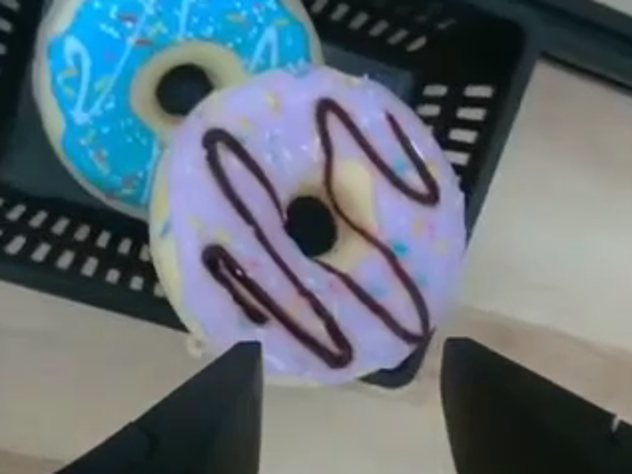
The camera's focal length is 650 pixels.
Query: Camera distance of the blue-iced donut near <138, 60>?
Result: 169 millimeters
Query: Estimate depth: the spot at pixel <158, 10>.
Result: 164 millimeters
Query: Distance of the spot at pixel <132, 22> relative to the blue-iced donut near <138, 60>?
Result: 10 millimeters
